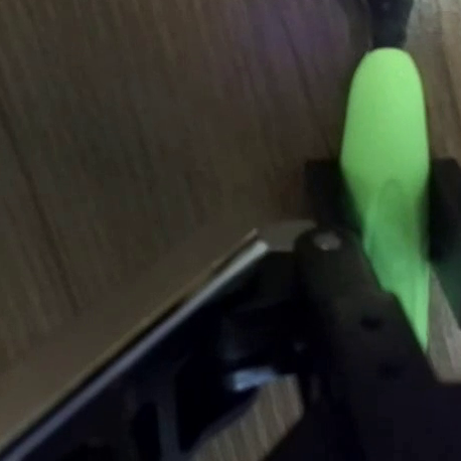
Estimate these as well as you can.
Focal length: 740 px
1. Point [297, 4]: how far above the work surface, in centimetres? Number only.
0
